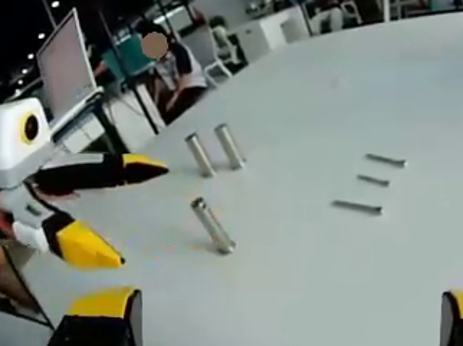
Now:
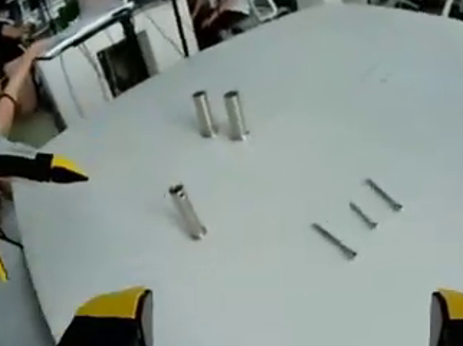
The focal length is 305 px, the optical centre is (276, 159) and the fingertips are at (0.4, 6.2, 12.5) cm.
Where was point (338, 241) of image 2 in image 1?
[361, 205]
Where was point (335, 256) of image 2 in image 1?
[363, 217]
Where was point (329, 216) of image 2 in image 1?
[344, 190]
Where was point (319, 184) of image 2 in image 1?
[325, 172]
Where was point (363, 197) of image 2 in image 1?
[367, 167]
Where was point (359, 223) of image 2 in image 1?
[372, 186]
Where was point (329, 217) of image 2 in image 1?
[344, 191]
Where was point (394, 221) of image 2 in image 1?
[403, 174]
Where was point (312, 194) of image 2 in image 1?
[321, 181]
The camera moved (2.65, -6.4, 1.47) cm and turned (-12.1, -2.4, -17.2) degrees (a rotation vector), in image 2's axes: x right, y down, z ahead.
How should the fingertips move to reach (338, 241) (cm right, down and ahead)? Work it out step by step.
Same point in image 1: (361, 205)
Lens distortion: small
Without the rotation = (361, 205) rotated by (12.1, 2.4, 17.2) degrees = (365, 166)
Shift in y = 166 - 241 = -75 px
Pixels from centre = 166 - 159 = 7 px
Depth = (focal length · move down - pixels from centre · move ahead) / shift = (305 · (-6.4) - 7 · 1.47) / (-75) = (-1952 - 10.29) / (-75) = -1962.29 / (-75) = 26.2 cm
Right of the camera ≈ 5.5 cm
Down from the camera ≈ 7.3 cm
From the fingertips = (right, down, depth) - fingertips = (5.5, 7.3, 26.2) - (0.4, 6.2, 12.5) = (5.1, 1.1, 13.7) cm
Between the fingers? no
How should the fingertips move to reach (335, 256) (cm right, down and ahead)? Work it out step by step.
Same point in image 1: (363, 217)
Lens distortion: small
Without the rotation = (363, 217) rotated by (12.1, 2.4, 17.2) degrees = (363, 178)
Shift in y = 178 - 256 = -78 px
Pixels from centre = 178 - 159 = 19 px
Depth = (focal length · move down - pixels from centre · move ahead) / shift = (305 · (-6.4) - 19 · 1.47) / (-78) = (-1952 - 27.93) / (-78) = -1979.93 / (-78) = 25.4 cm
Right of the camera ≈ 5.2 cm
Down from the camera ≈ 8.5 cm
From the fingertips = (right, down, depth) - fingertips = (5.2, 8.5, 25.4) - (0.4, 6.2, 12.5) = (4.8, 2.3, 12.9) cm
Between the fingers? no
